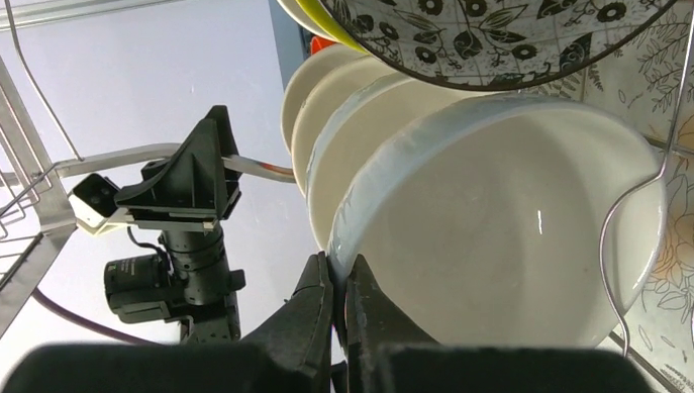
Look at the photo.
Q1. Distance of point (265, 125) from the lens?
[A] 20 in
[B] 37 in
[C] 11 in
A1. B

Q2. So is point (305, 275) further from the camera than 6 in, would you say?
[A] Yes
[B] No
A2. B

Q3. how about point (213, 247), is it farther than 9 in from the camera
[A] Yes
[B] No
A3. A

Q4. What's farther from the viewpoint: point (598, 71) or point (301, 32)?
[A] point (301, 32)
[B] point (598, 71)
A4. A

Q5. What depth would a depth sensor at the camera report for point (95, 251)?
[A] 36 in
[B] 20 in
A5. A

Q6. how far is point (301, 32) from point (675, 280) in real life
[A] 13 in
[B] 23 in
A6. B

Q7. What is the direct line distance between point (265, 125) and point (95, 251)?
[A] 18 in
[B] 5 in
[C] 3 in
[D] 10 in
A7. A

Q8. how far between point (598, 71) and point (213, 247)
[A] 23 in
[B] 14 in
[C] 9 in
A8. B

